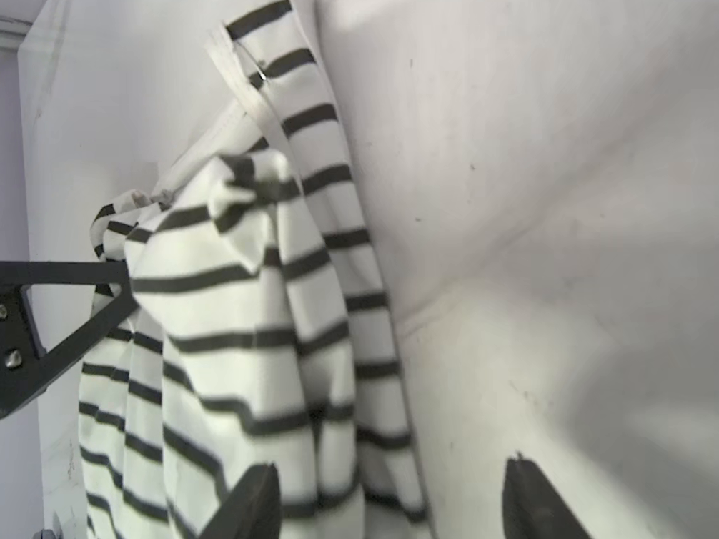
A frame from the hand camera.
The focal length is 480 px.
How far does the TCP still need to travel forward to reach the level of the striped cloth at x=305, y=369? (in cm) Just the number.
3.2
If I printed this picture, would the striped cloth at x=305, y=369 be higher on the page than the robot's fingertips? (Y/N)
Y
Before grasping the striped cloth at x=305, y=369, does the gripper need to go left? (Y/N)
Y
